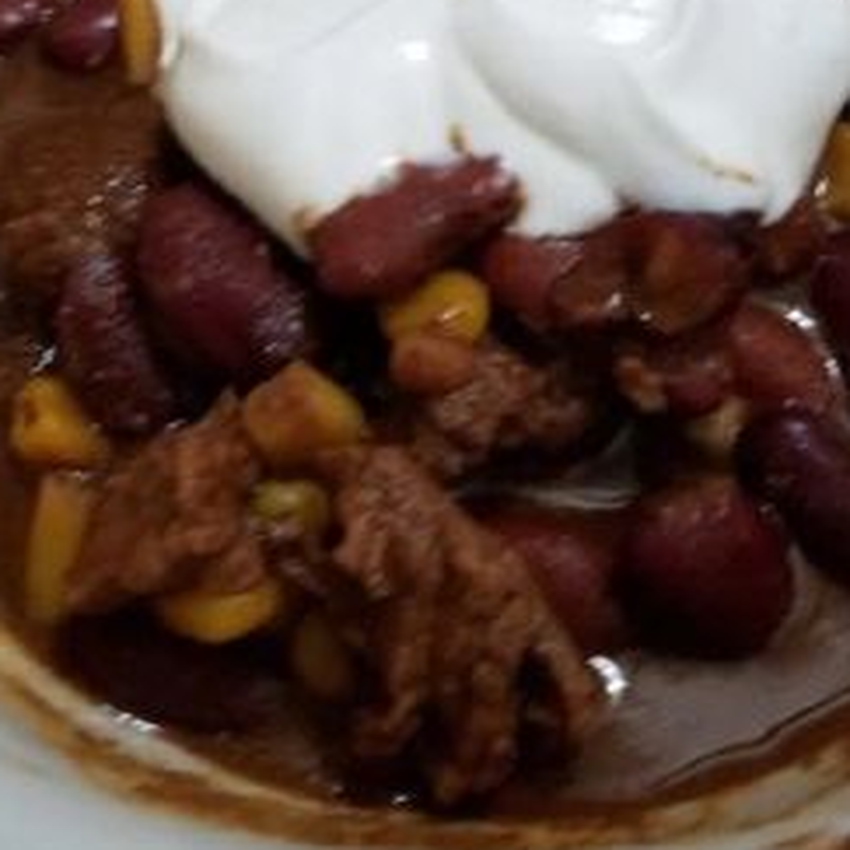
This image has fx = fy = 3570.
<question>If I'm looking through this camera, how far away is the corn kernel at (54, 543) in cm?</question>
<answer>Around 26.1 cm</answer>
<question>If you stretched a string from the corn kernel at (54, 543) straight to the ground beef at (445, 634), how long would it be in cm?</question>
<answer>Around 3.3 cm</answer>
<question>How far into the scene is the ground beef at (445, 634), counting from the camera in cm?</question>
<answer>Around 24.5 cm</answer>
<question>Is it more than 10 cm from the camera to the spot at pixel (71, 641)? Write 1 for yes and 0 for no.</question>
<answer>1</answer>
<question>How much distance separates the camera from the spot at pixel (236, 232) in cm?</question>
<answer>Around 26.4 cm</answer>
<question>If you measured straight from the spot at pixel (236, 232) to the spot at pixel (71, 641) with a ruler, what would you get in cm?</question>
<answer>Around 3.2 cm</answer>
